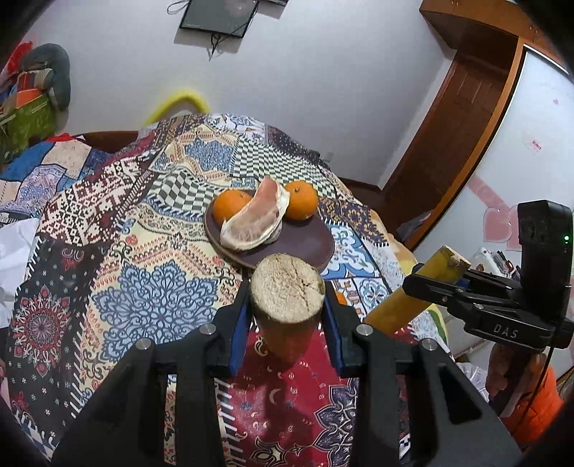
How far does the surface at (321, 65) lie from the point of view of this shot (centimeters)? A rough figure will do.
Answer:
122
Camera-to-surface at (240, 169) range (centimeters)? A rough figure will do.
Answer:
47
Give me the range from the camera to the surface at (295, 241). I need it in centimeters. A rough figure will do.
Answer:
33
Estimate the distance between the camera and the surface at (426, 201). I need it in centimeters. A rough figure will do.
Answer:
178
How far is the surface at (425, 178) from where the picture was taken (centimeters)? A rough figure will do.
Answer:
180
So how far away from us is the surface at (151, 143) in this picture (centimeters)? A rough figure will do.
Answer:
47
